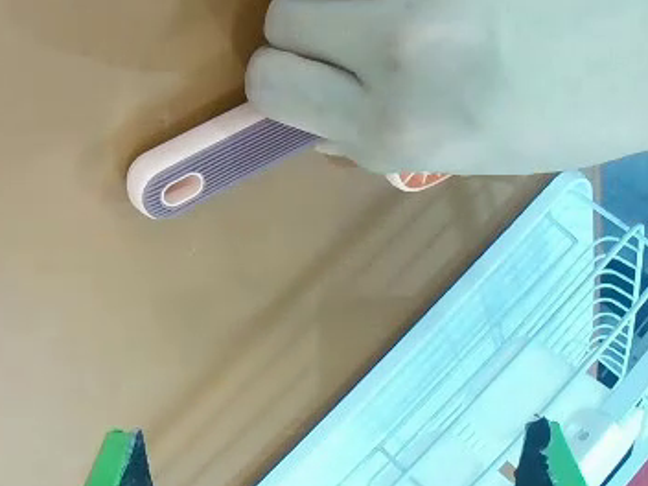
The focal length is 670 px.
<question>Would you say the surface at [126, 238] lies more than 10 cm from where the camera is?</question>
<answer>Yes</answer>
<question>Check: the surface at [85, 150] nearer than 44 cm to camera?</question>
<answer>Yes</answer>
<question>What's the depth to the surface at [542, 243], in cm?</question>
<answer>46.3 cm or so.</answer>
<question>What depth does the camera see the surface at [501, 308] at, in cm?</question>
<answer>47.0 cm, roughly.</answer>
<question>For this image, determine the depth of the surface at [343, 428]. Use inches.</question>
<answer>About 16.5 in from the camera.</answer>
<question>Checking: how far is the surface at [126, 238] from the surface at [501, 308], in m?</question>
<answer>Somewhere around 0.304 m.</answer>
